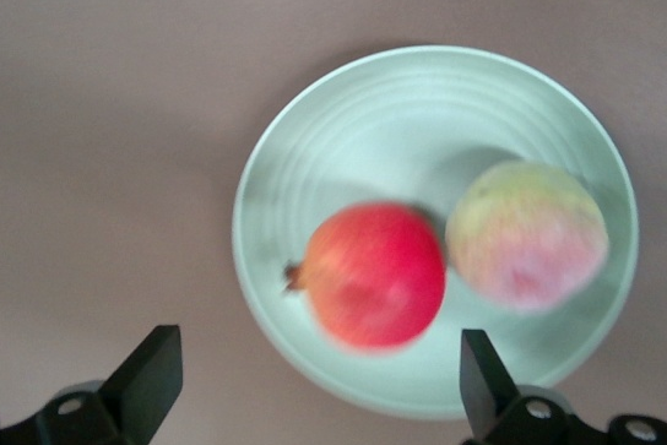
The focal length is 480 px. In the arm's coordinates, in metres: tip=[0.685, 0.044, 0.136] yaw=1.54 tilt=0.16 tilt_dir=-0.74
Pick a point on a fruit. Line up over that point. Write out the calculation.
Fruit: pixel (526, 231)
Going straight down, the gripper lands at: (343, 270)
Error right in the image ≈ 0.083 m
Error up in the image ≈ 0.016 m
Image right, in the arm's axes = (cos(yaw), sin(yaw)) = (cos(1.54), sin(1.54)) = (0.031, 1.000)
Image up, in the arm's axes = (-sin(yaw), cos(yaw)) = (-1.000, 0.031)
Move = error right * image right + error up * image up = 0.083 * (0.031, 1.000) + 0.016 * (-1.000, 0.031) = (-0.013, 0.083) m
Target = tip + move = (0.685, 0.044) + (-0.013, 0.083) = (0.672, 0.127) m
Length of the move = sqrt((-0.013)^2 + 0.083^2) = 0.084 m
Already lined up (within 0.02 m)? 0.084 >= 0.02, so no
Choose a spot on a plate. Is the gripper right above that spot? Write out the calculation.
Plate: pixel (404, 124)
Going straight down, the gripper lands at: (343, 270)
Error right in the image ≈ 0.026 m
Error up in the image ≈ 0.056 m
Image right, in the arm's axes = (cos(yaw), sin(yaw)) = (cos(1.54), sin(1.54)) = (0.031, 1.000)
Image up, in the arm's axes = (-sin(yaw), cos(yaw)) = (-1.000, 0.031)
Move = error right * image right + error up * image up = 0.026 * (0.031, 1.000) + 0.056 * (-1.000, 0.031) = (-0.055, 0.028) m
Target = tip + move = (0.685, 0.044) + (-0.055, 0.028) = (0.630, 0.072) m
Length of the move = sqrt((-0.055)^2 + 0.028^2) = 0.062 m
Lined up (within 0.02 m)? 0.062 >= 0.02, so no
